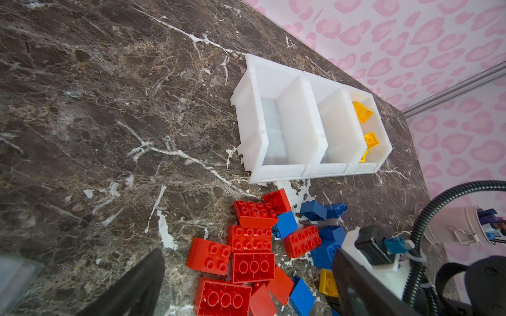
If the picture were flipped upside down, would the blue brick at (313, 210) be above the blue lego at (301, 297)? Answer: no
To place a caption next to the blue lego at (301, 297) inside the gap between the blue lego at (301, 297) and the gripper, should it sit to the right or left of the blue lego at (301, 297)? Answer: left
